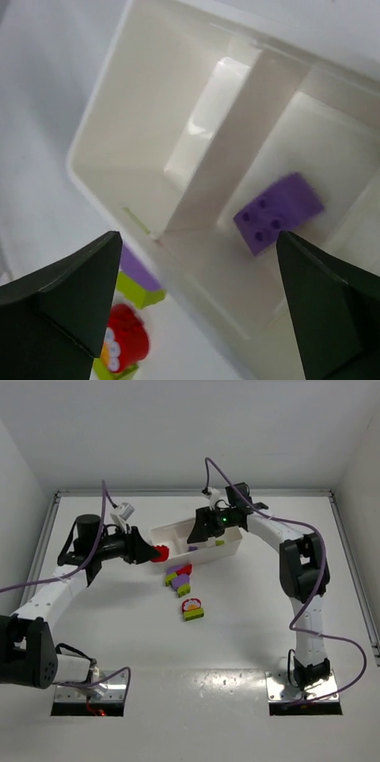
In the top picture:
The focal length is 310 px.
Tell me the distance between pixel (306,40) and the purple brick at (278,212). I need it in mm. Number only.
107
I'm wondering how far pixel (368,282) is from pixel (99,190). I need it in mm. Number only.
183
Compute the depth of pixel (99,190) in camera coordinates. I need it in mm. Number only.
223
Where along the depth axis is the purple brick at (278,212), counting from the camera, in mm? Number only.
204
Is pixel (83,364) at less than 50mm from the camera?
no
